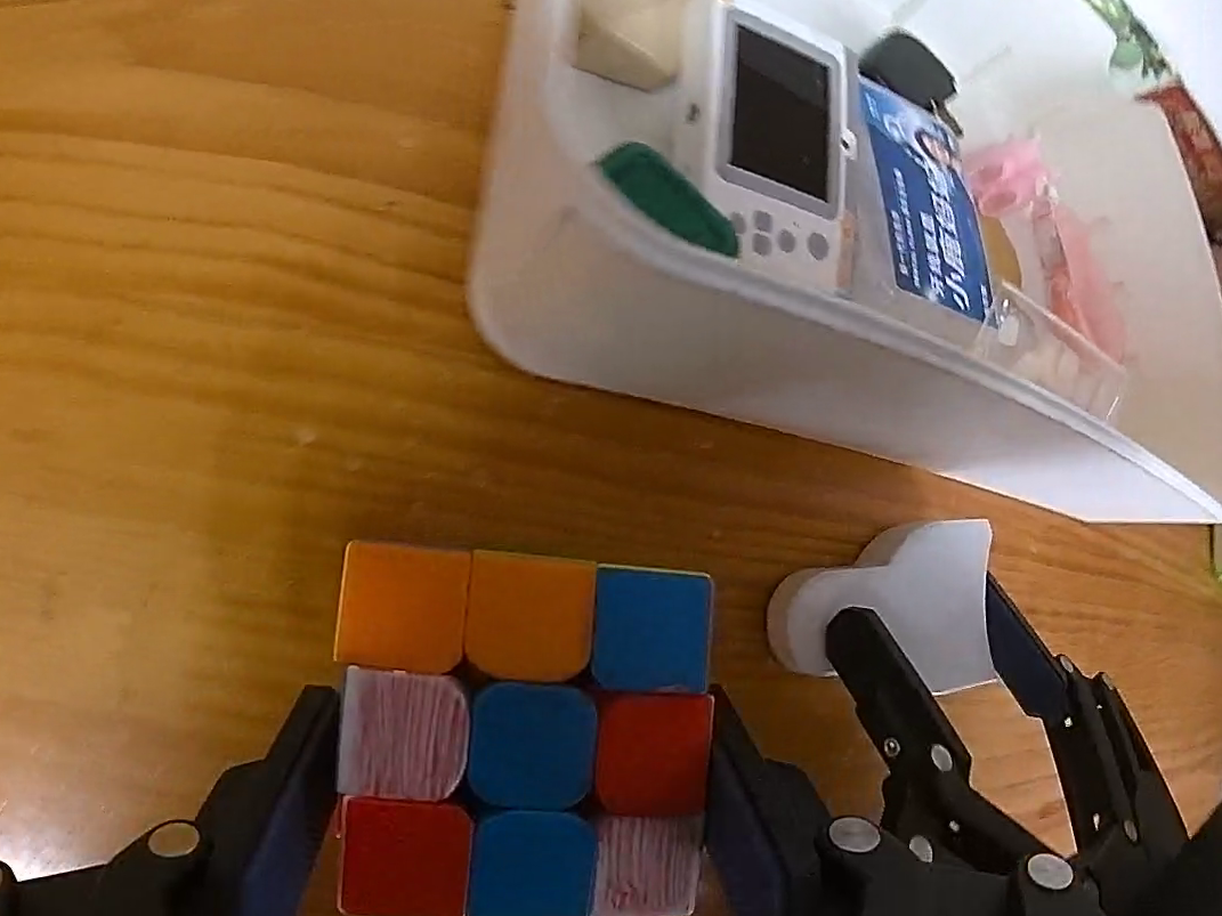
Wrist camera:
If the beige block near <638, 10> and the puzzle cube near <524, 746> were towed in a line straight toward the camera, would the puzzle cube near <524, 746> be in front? yes
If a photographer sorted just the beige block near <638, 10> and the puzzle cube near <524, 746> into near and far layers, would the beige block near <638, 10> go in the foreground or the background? the background
